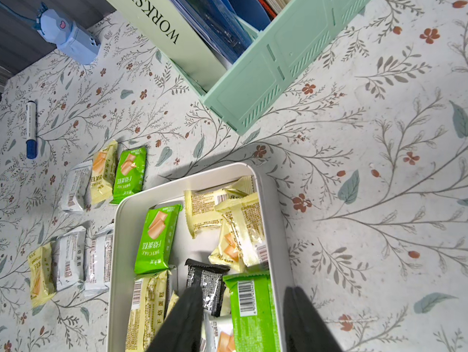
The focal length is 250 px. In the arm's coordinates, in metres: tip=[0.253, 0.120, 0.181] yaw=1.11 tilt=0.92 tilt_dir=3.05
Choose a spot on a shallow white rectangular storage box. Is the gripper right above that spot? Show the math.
Shallow white rectangular storage box: at (134, 206)
Spot straight below the gripper: (324, 276)
Error right in the picture ≈ -0.214 m
Error up in the picture ≈ 0.070 m
Picture right, in the arm's axes = (cos(yaw), sin(yaw)) = (cos(1.11), sin(1.11)) = (0.445, 0.896)
Picture up, in the arm's axes = (-sin(yaw), cos(yaw)) = (-0.896, 0.445)
Move = error right × picture right + error up × picture up = -0.214 × (0.445, 0.896) + 0.070 × (-0.896, 0.445) = (-0.158, -0.161) m
Target = tip + move = (0.253, 0.120) + (-0.158, -0.161) = (0.095, -0.041) m
Distance to move = √((-0.158)² + (-0.161)²) = 0.226 m
Lined up (within 0.02 m)? 0.226 ≥ 0.02, so no
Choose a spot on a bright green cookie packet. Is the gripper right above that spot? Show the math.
Bright green cookie packet: at (132, 162)
Spot straight below the gripper: (324, 276)
Error right in the picture ≈ -0.263 m
Error up in the picture ≈ 0.139 m
Picture right, in the arm's axes = (cos(yaw), sin(yaw)) = (cos(1.11), sin(1.11)) = (0.445, 0.896)
Picture up, in the arm's axes = (-sin(yaw), cos(yaw)) = (-0.896, 0.445)
Move = error right × picture right + error up × picture up = -0.263 × (0.445, 0.896) + 0.139 × (-0.896, 0.445) = (-0.242, -0.174) m
Target = tip + move = (0.253, 0.120) + (-0.242, -0.174) = (0.011, -0.054) m
Distance to move = √((-0.242)² + (-0.174)²) = 0.298 m
Lined up (within 0.02 m)? 0.298 ≥ 0.02, so no
